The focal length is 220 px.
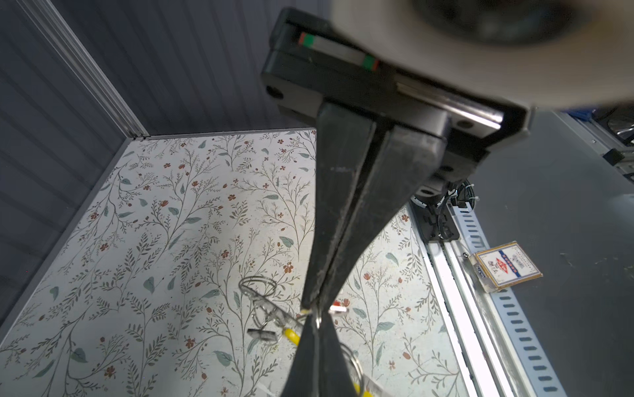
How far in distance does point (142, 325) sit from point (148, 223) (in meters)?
0.194

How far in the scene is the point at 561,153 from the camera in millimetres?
548

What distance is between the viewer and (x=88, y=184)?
54.6 cm

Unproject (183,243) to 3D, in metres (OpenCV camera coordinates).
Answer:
(-0.266, 0.083, 0.442)

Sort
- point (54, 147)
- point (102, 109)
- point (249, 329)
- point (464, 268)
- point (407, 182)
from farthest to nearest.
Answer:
point (102, 109)
point (54, 147)
point (464, 268)
point (249, 329)
point (407, 182)

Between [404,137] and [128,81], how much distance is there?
0.771 m

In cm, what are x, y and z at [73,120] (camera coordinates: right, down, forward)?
(-57.0, -17.1, 52.0)

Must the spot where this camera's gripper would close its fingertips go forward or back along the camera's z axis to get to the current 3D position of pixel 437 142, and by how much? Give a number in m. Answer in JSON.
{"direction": "back", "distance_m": 0.017}

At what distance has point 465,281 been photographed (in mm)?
385

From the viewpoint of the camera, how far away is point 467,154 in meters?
0.099

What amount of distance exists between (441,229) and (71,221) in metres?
0.785

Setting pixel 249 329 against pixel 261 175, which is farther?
pixel 261 175

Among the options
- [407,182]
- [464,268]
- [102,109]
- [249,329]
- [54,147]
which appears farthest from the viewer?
[102,109]

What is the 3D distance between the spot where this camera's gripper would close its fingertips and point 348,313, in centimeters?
30.0

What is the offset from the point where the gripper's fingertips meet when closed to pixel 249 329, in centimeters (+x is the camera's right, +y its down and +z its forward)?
(-10.8, 14.3, 26.0)

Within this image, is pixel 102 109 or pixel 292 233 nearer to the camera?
pixel 292 233

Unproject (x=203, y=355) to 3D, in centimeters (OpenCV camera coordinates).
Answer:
(-17.2, 22.2, 33.6)

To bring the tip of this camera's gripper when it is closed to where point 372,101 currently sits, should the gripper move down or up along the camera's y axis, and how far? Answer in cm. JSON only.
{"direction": "up", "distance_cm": 8.3}

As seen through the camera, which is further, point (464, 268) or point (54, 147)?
point (54, 147)

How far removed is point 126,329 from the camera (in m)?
0.359

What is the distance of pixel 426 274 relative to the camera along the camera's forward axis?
394 mm

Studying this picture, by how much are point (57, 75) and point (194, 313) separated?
58.1 centimetres

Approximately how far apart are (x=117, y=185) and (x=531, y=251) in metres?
0.895

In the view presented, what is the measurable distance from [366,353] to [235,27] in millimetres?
647

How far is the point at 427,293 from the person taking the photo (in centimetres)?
37.6

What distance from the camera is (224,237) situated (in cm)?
44.9

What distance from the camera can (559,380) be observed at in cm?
30.6
